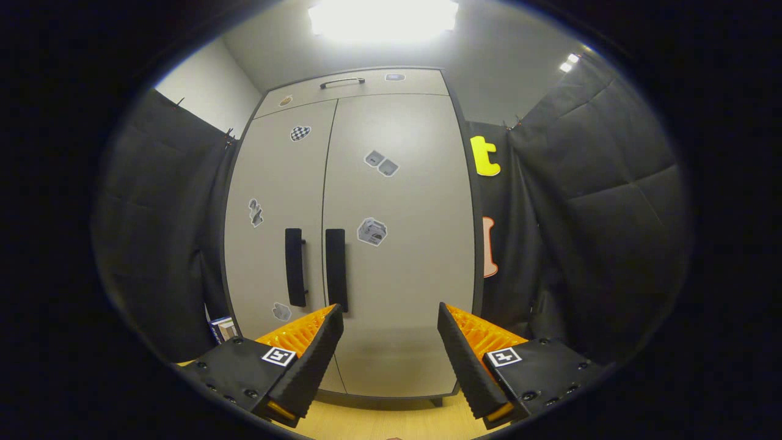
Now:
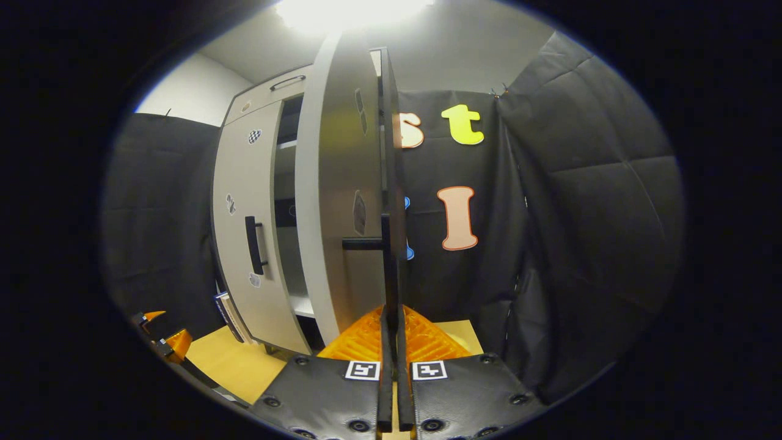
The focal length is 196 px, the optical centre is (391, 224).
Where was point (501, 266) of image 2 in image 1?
[517, 291]
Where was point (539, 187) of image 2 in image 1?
[553, 214]
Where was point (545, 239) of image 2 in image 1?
[560, 261]
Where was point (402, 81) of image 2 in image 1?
hidden
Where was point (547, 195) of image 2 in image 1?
[562, 220]
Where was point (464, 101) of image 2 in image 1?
[480, 132]
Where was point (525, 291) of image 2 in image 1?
[540, 311]
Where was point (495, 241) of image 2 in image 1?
[512, 268]
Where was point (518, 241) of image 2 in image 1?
[533, 266]
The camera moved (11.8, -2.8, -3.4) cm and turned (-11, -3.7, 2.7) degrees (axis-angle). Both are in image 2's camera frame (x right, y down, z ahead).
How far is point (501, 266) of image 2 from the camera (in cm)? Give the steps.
Match in image 1: (517, 291)
Lens distortion: too large to triangulate
Depth ~ 64.5 cm
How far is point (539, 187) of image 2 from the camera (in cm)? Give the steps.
Match in image 1: (553, 214)
Lens distortion: too large to triangulate
Depth ~ 49.7 cm
